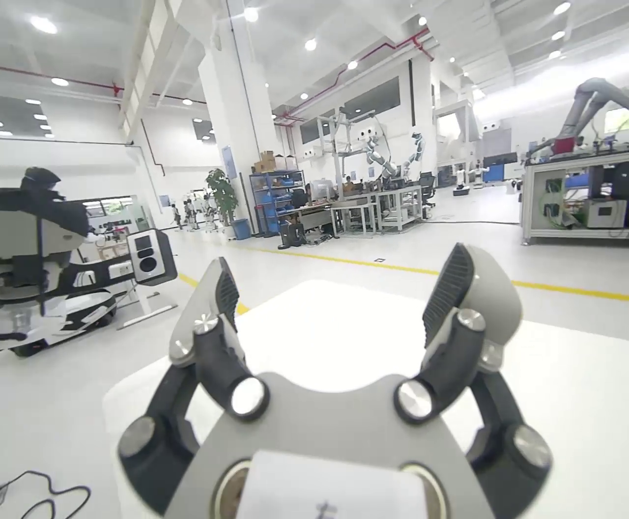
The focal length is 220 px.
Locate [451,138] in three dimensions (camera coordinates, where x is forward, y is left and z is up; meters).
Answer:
(6.150, -3.336, 2.930)

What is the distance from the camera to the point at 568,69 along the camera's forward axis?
506.6 centimetres

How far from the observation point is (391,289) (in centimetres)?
212.5

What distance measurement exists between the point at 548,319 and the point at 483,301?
1.94 metres

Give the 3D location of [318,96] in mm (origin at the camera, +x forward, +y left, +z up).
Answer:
(6844, 464, 4590)

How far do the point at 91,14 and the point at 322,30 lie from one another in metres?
4.55

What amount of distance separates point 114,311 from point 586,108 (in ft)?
17.95

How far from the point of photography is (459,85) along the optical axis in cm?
622.0

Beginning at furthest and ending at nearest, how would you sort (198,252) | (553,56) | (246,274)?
(553,56)
(198,252)
(246,274)

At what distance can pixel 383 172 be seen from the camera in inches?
161.06

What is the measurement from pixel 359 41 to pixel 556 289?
258.15 inches

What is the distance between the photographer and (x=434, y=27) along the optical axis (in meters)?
4.63

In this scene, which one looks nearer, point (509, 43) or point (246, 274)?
point (246, 274)

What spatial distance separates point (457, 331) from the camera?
6.6 centimetres

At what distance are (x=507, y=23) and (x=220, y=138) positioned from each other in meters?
7.20

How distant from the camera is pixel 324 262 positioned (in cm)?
316.0

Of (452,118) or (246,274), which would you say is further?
(452,118)

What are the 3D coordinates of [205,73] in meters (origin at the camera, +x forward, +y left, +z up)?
(4.939, 2.894, 3.820)

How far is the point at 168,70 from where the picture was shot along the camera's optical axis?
555.8 centimetres

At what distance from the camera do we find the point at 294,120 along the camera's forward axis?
713.4cm

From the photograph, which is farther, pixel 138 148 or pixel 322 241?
pixel 138 148

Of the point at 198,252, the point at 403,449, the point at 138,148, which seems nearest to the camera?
the point at 403,449

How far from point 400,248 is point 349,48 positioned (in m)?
5.58
